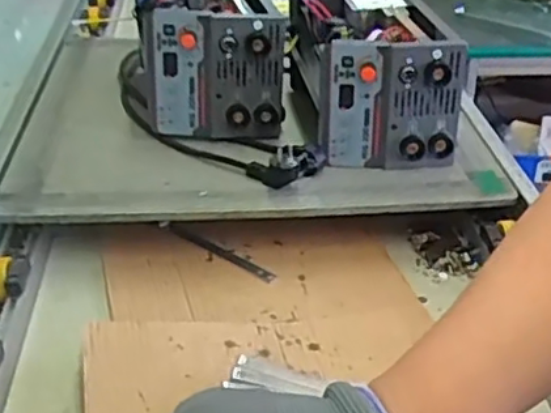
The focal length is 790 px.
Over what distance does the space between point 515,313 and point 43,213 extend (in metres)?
0.659

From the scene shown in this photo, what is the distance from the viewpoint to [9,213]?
0.866 m

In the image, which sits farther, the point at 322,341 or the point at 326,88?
the point at 326,88

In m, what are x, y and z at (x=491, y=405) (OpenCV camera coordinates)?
(0.086, 0.079, 0.304)

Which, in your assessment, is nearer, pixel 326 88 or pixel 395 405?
pixel 395 405

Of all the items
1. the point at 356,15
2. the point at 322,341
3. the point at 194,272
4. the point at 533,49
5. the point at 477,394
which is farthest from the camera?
the point at 533,49

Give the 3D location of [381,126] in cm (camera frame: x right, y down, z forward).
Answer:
(12.6, -9.5, 93.5)

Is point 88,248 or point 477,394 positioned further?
point 88,248

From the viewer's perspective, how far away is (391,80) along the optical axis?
0.904 m

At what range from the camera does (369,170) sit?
3.102 ft

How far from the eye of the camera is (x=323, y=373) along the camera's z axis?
0.745 m

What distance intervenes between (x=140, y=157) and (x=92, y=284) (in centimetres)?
18.4

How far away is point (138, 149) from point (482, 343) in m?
0.746

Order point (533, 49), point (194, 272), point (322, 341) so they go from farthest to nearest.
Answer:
point (533, 49) → point (194, 272) → point (322, 341)

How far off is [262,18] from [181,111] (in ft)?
0.502

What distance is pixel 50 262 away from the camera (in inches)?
34.77

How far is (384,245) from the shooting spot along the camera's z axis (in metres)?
0.946

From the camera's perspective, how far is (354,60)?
89.3 centimetres

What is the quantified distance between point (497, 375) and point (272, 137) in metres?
0.751

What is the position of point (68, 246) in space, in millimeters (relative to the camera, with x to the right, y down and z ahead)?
(-230, 45, 907)

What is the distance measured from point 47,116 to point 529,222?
2.803 feet

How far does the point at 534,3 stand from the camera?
1.572m

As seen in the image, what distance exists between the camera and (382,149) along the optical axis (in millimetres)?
948
